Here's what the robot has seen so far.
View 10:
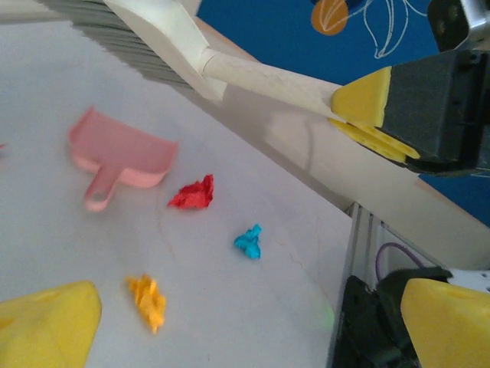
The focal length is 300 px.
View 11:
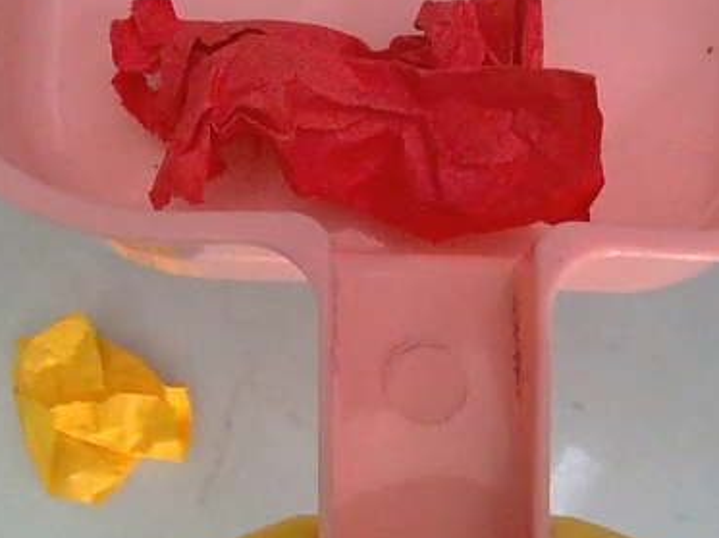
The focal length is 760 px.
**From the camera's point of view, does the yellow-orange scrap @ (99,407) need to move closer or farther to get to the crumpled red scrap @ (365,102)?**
Closer

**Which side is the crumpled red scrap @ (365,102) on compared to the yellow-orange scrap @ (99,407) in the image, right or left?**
Right

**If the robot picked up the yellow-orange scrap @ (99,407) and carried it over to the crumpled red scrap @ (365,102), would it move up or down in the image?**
Up

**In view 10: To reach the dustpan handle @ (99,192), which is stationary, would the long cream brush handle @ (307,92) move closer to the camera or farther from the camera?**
Farther

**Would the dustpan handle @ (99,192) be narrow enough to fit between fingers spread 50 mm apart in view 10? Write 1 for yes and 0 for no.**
1

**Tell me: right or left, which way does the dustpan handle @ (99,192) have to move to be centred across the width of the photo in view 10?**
Right

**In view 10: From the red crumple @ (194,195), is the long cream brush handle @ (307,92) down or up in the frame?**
Up

